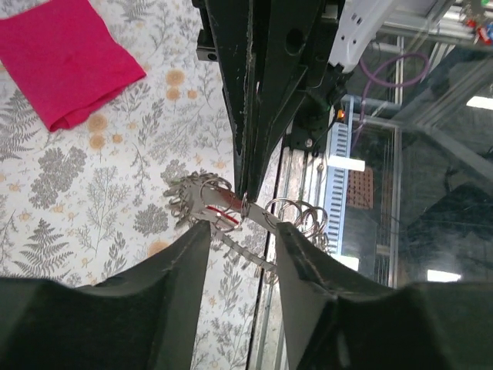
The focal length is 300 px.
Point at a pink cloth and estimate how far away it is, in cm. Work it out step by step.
Location: (60, 54)
Edge pixels: (19, 87), (104, 24)
Apparent size = √((104 − 19)² + (87 − 24)²) = 106 px
True size ≈ 21.9 cm
Depth = focal length × true size / apparent size = 300 × 21.9 / 106 = 62.0 cm
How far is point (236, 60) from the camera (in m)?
0.129
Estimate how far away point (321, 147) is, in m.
0.588
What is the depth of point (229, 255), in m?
0.524
